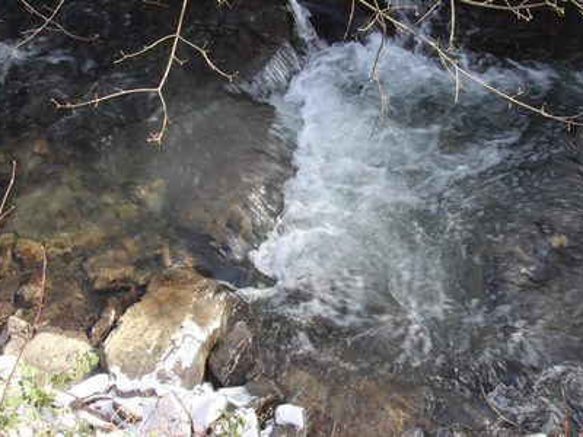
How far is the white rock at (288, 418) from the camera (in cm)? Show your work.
Opposite edges: (274, 417), (305, 417)
Actual span ≈ 19.4 cm
Span in pixels = 305 - 274 = 31 px
Focal length ≈ 550 px
Distance from the camera = focal length * actual span / span in pixels = 550 * 19.4 / 31 = 344.2 cm
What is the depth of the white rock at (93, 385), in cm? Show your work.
Opposite edges: (70, 394), (112, 378)
Actual span ≈ 28.2 cm
Span in pixels = sqrt((112 - 70)^2 + (394 - 378)^2) = 45 px
Distance from the camera = focal length * actual span / span in pixels = 550 * 28.2 / 45 = 344.7 cm
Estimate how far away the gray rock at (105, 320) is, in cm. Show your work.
Opposite edges: (119, 299), (92, 344)
Actual span ≈ 37.6 cm
Span in pixels = sqrt((119 - 92)^2 + (344 - 299)^2) = 52 px
Distance from the camera = focal length * actual span / span in pixels = 550 * 37.6 / 52 = 397.7 cm
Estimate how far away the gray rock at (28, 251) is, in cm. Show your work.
Opposite edges: (13, 251), (44, 251)
Actual span ≈ 23.8 cm
Span in pixels = 44 - 13 = 31 px
Distance from the camera = focal length * actual span / span in pixels = 550 * 23.8 / 31 = 422.3 cm
